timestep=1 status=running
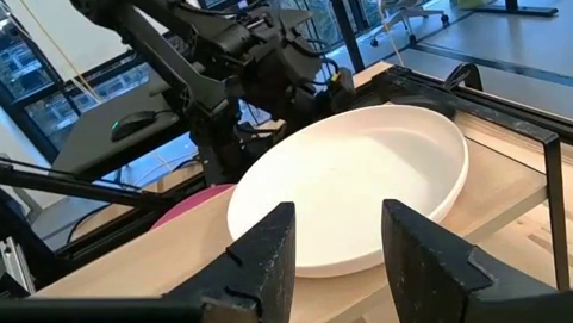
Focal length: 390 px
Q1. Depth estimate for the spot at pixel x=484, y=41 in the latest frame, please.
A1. about 282.7 cm

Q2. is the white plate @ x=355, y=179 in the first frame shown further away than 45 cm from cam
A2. no

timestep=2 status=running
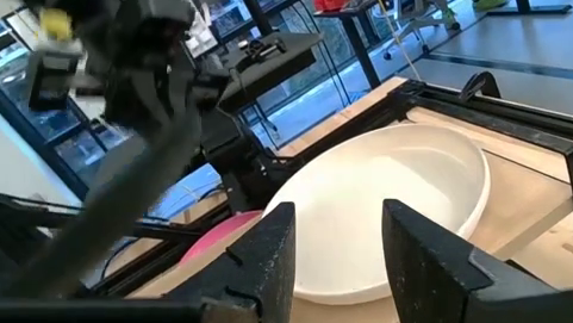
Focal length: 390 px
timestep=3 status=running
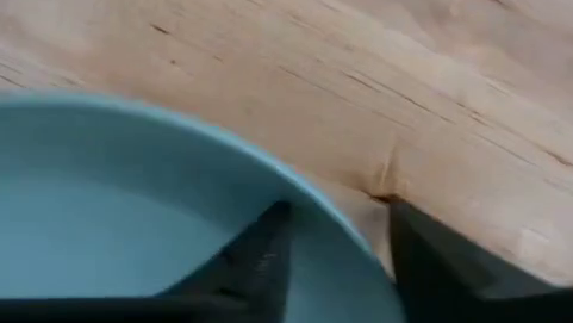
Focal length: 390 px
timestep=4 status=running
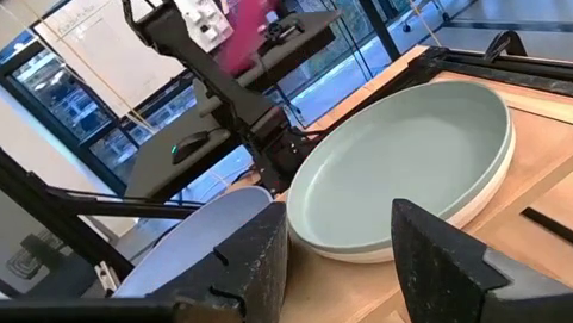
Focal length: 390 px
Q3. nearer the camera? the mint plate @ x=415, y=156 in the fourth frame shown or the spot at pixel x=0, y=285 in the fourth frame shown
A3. the mint plate @ x=415, y=156 in the fourth frame shown

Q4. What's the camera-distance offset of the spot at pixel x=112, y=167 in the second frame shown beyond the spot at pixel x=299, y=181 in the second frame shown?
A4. about 86.3 cm

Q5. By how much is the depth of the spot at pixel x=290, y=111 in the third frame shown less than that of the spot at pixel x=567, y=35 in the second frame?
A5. 228.6 cm

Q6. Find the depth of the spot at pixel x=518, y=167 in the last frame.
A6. about 25.0 cm

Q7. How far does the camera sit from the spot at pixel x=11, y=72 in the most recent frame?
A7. about 326.4 cm

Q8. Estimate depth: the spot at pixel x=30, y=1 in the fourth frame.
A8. about 309.6 cm

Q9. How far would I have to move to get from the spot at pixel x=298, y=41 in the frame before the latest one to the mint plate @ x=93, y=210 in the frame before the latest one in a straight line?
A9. about 7.0 cm

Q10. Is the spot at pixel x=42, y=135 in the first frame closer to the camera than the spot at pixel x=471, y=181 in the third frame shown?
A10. no

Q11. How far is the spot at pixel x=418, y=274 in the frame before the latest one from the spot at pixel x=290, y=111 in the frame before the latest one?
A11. about 5.0 cm

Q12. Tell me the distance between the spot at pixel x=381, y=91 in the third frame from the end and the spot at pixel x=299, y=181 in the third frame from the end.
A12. about 56.6 cm

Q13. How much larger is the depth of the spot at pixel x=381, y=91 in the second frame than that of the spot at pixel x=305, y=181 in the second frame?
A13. about 49.8 cm

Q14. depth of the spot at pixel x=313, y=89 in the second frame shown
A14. about 355.8 cm

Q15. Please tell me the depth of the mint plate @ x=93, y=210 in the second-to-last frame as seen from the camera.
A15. about 10.5 cm

